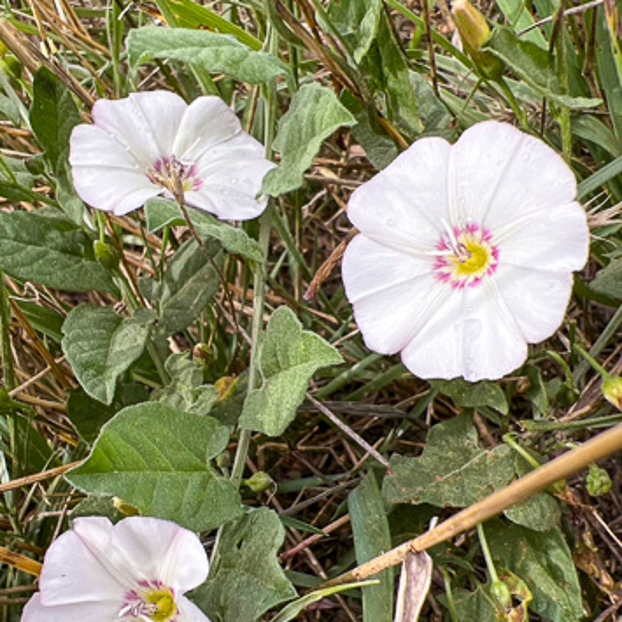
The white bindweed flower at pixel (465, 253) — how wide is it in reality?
28mm
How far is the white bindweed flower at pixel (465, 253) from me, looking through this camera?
165mm
